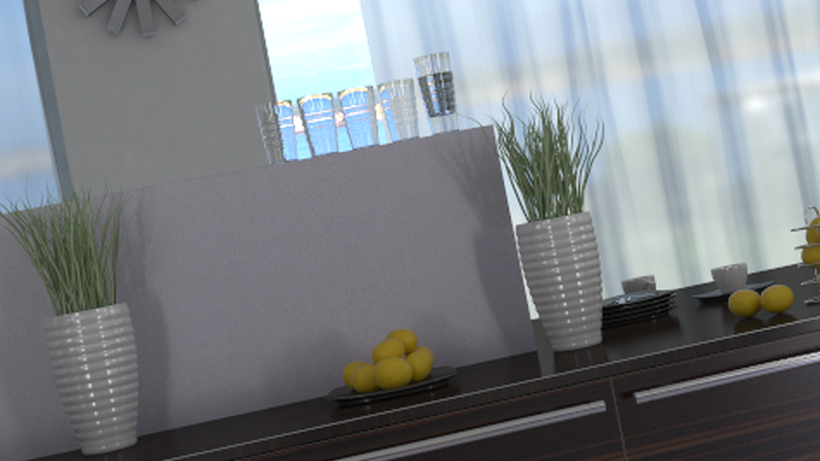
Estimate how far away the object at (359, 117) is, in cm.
298.4
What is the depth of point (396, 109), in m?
2.966
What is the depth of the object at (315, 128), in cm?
296.8
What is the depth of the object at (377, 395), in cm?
269.2
